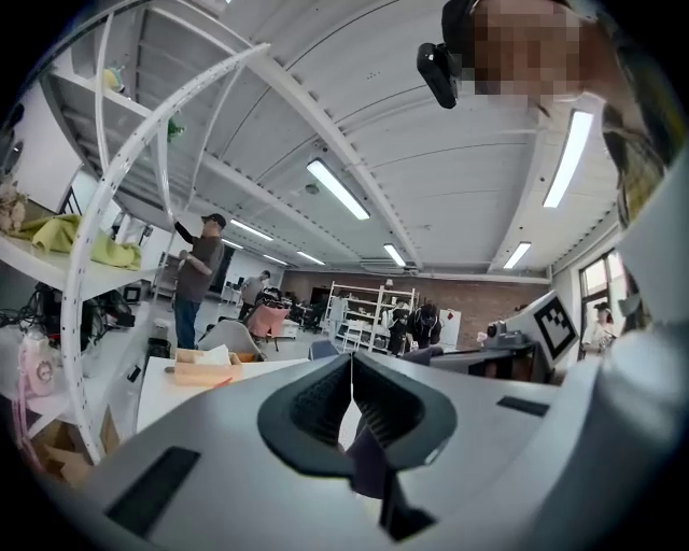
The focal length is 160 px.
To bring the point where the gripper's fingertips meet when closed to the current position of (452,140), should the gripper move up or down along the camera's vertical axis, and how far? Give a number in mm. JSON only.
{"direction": "up", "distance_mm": 1445}

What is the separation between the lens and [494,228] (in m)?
2.27

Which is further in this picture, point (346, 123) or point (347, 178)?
point (347, 178)

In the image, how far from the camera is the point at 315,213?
334.1 cm

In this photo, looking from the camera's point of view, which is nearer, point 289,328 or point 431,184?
point 431,184

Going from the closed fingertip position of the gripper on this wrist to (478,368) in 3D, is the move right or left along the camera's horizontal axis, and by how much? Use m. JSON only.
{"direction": "right", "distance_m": 0.119}

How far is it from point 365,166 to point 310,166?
0.72m

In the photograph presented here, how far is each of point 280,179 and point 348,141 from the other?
1433mm

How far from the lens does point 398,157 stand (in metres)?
1.66

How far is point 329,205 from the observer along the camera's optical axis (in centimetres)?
294.9

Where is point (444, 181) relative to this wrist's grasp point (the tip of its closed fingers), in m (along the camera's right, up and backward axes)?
(1.266, 1.283, -1.673)

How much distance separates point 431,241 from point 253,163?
3758mm

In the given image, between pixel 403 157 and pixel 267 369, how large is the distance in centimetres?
233.4

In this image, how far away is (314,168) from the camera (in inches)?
65.09

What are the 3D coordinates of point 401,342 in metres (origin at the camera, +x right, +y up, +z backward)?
(1.207, -1.537, -3.396)

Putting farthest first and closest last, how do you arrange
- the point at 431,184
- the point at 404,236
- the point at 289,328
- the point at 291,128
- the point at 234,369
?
1. the point at 289,328
2. the point at 404,236
3. the point at 431,184
4. the point at 291,128
5. the point at 234,369

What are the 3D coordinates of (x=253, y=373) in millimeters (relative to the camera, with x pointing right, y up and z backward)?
(-397, -423, -571)

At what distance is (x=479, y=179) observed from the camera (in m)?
1.53

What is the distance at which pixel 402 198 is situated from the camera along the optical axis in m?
2.35

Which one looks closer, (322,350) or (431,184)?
(322,350)

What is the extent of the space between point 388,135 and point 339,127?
0.53m

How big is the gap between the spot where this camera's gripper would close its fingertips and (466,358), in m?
0.11

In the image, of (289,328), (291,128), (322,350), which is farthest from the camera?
(289,328)

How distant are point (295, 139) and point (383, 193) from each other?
1459mm

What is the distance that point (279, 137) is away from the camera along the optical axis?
5.272 feet

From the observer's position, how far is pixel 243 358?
42.19 inches

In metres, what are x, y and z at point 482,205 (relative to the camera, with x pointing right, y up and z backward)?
(2.024, 1.041, -1.903)
